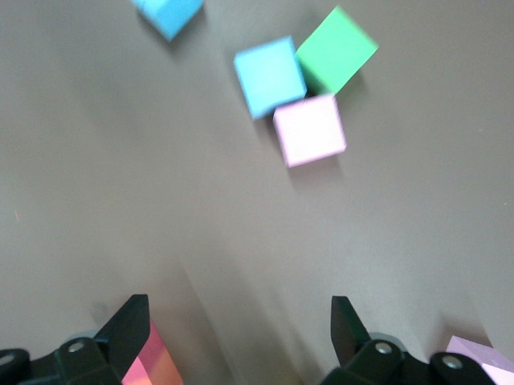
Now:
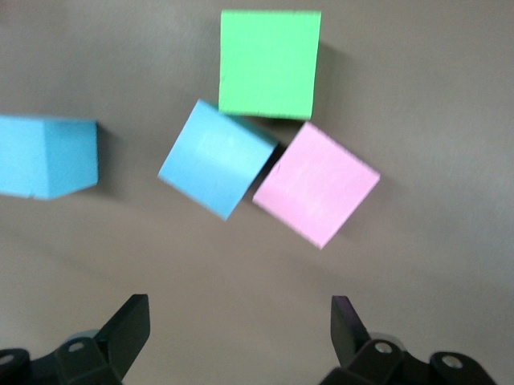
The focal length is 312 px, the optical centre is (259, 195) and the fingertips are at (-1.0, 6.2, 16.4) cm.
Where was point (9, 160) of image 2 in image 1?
out of view
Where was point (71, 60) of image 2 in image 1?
out of view
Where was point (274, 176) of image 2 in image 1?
[297, 110]
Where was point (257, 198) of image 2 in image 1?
[278, 116]
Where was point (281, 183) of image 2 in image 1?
[299, 115]
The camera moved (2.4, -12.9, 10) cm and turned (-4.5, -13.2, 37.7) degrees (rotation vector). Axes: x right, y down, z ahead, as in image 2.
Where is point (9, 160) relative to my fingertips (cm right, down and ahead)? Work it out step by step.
Same point in image 1: out of view, so can't triangulate
Depth by eye ~ 23.5 cm
Right of the camera ~ -19.1 cm
Down from the camera ~ -2.7 cm
Offset = (right, down, depth) - fingertips = (-19.1, -2.7, 23.5) - (-1.0, 6.2, 16.4) = (-18.1, -8.9, 7.1) cm
Between the fingers? no
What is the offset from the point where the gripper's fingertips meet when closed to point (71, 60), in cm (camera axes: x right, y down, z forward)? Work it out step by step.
Same point in image 1: out of view, so can't triangulate
Depth by eye ~ 26.9 cm
Right of the camera ~ -16.4 cm
Down from the camera ~ -11.8 cm
Offset = (right, down, depth) - fingertips = (-16.4, -11.8, 26.9) - (-1.0, 6.2, 16.4) = (-15.4, -18.0, 10.5) cm
Between the fingers? no
